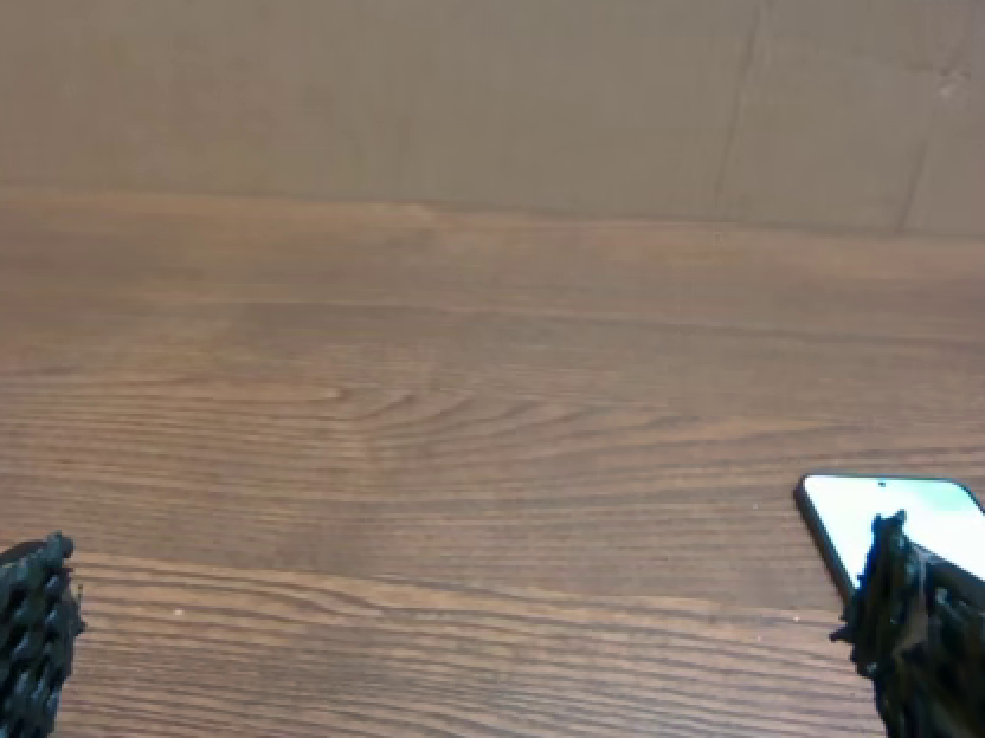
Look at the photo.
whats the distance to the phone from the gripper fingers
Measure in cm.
30.1 centimeters
